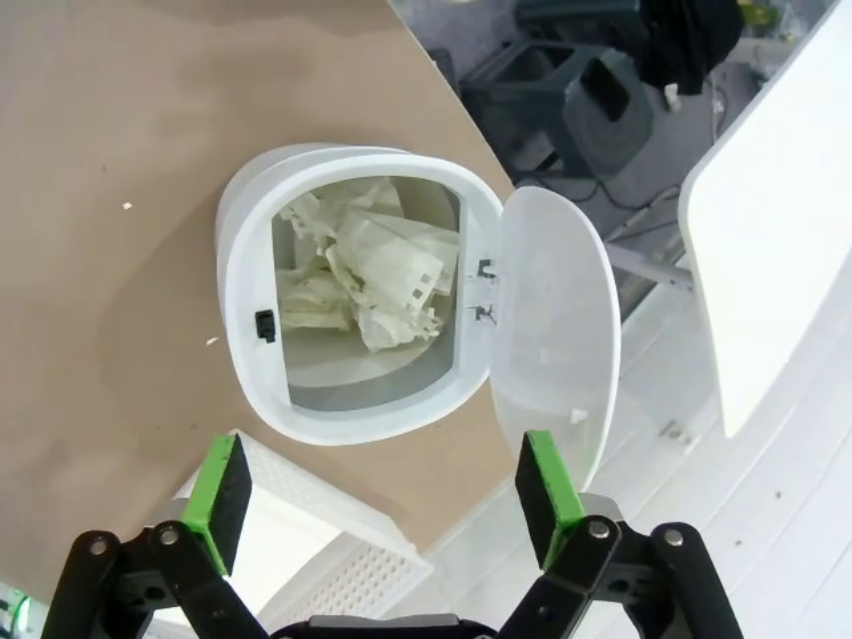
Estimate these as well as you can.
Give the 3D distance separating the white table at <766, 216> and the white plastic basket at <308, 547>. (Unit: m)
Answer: about 0.719 metres
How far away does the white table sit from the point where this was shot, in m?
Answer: about 0.560 metres
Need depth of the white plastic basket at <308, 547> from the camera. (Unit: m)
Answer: about 0.421 metres
